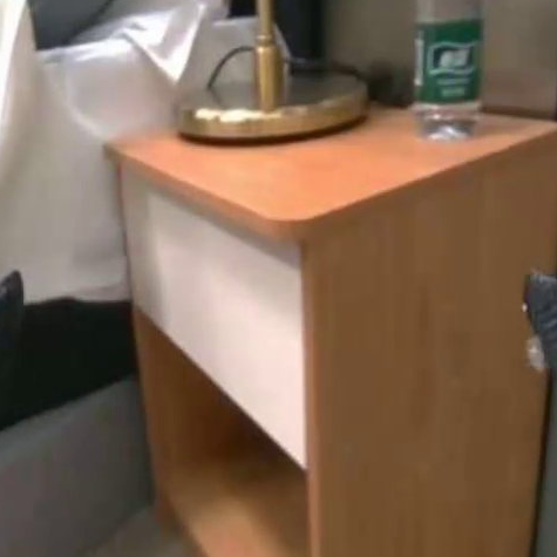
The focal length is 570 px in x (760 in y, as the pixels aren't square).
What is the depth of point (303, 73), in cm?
74.4
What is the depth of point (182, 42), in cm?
74.4
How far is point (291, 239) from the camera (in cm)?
40.4
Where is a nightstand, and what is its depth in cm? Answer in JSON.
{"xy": [344, 396], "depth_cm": 45.7}
